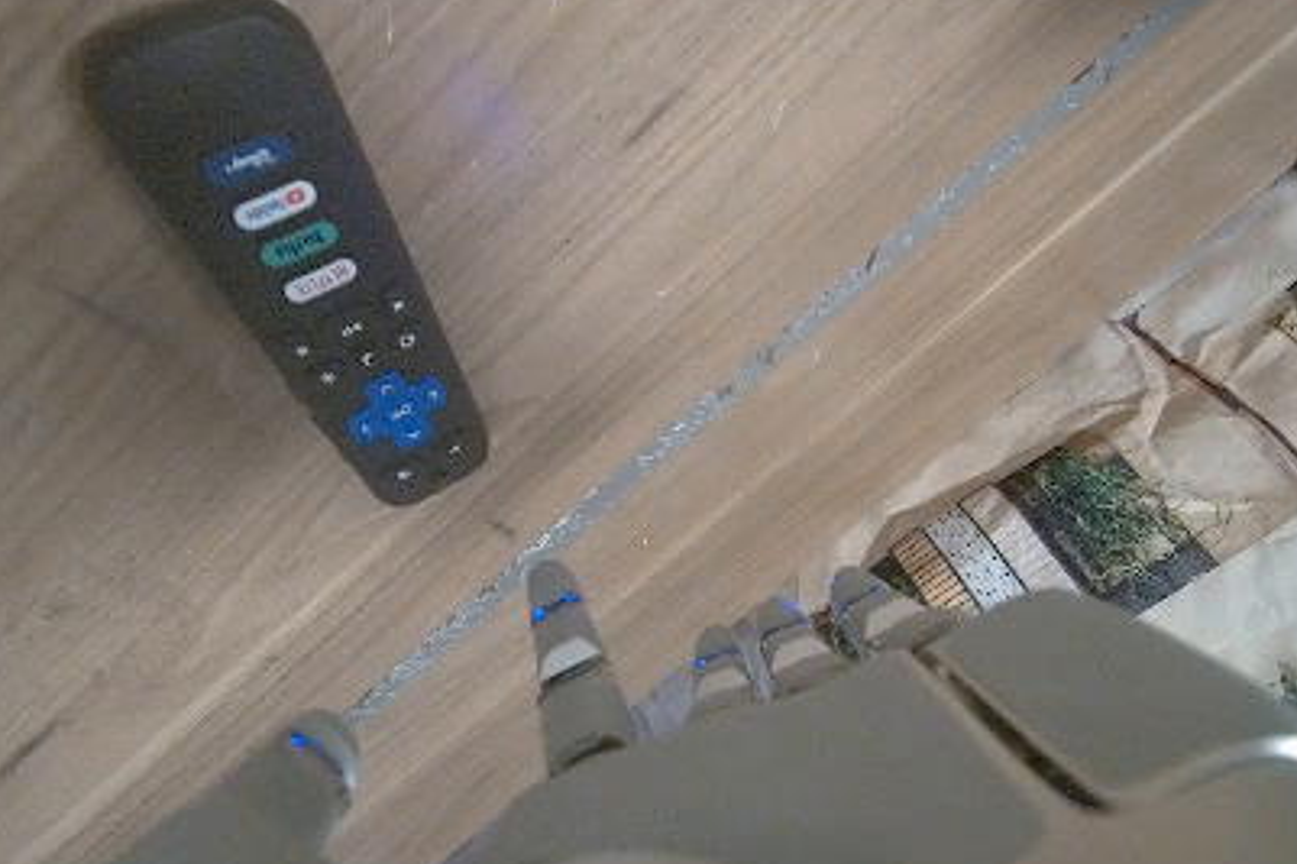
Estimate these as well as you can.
The estimated depth of the remote at (211,95) from the camera is 5 inches.
